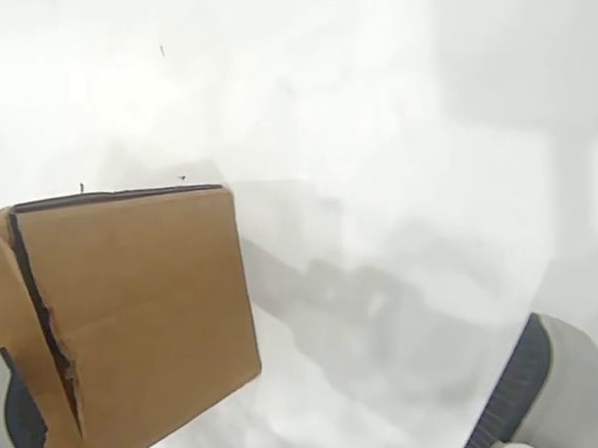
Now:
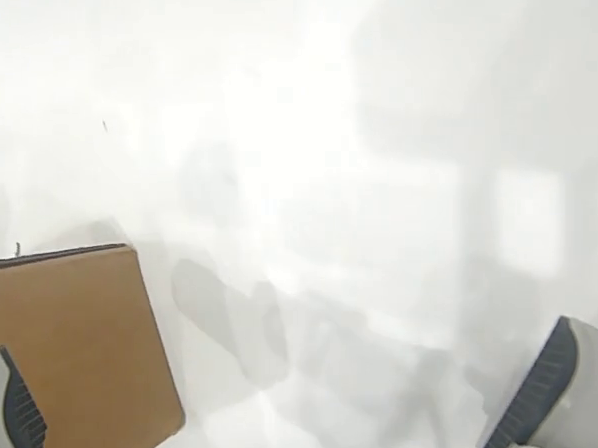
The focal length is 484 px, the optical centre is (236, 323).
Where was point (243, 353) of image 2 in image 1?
[324, 296]
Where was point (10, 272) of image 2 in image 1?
[114, 206]
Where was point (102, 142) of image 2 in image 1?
[187, 95]
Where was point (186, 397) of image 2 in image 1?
[264, 346]
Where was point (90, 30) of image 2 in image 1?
out of view
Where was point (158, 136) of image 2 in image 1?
[243, 84]
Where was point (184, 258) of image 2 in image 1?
[266, 204]
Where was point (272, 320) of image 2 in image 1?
[355, 260]
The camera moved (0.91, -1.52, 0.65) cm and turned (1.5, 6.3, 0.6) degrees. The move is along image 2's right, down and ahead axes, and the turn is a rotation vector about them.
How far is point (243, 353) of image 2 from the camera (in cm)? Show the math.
In image 1: (324, 296)
Lens distortion: small
With the camera's turn undone = (324, 296) rotated by (-1.5, -6.3, -0.6) degrees = (270, 308)
Shift in y = 308 - 353 = -45 px
Pixels from centre = 308 - 323 = -15 px
Depth = (focal length * move down - pixels from centre * move ahead) / shift = (484 * (-1.52) - (-15) * 0.65) / (-45) = (-735.68 - (-9.75)) / (-45) = -725.93 / (-45) = 16.1 cm
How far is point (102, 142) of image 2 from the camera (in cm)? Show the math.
In image 1: (187, 95)
Lens distortion: small
With the camera's turn undone = (187, 95) rotated by (-1.5, -6.3, -0.6) degrees = (131, 107)
Shift in y = 107 - 142 = -35 px
Pixels from centre = 107 - 323 = -216 px
Depth = (focal length * move down - pixels from centre * move ahead) / shift = (484 * (-1.52) - (-216) * 0.65) / (-35) = (-735.68 - (-140.4)) / (-35) = -595.28 / (-35) = 17.0 cm
